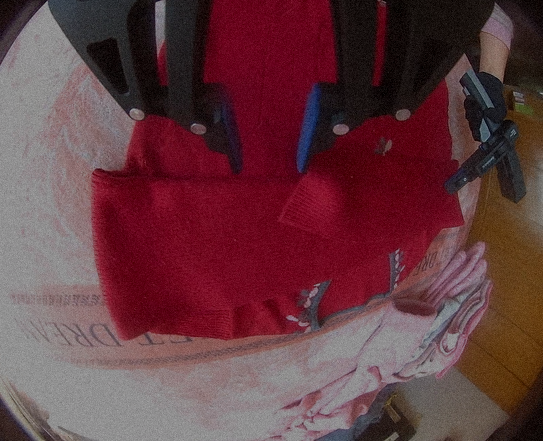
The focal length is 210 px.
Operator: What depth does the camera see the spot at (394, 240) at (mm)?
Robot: The camera is 230 mm from the spot at (394, 240).
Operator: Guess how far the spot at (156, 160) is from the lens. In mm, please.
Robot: Approximately 122 mm.
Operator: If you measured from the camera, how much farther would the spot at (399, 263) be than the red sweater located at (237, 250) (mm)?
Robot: Roughly 119 mm.
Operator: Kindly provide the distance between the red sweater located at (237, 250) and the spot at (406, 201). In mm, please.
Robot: 201 mm or so.
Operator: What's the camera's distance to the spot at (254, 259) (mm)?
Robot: I'd say 167 mm.
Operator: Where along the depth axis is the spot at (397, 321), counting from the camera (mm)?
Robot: Looks like 288 mm.
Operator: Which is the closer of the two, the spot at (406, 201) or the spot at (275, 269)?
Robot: Should be the spot at (275, 269).
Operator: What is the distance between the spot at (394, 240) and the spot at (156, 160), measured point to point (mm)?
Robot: Close to 267 mm.
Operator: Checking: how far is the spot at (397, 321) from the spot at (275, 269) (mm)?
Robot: Best guess: 287 mm.
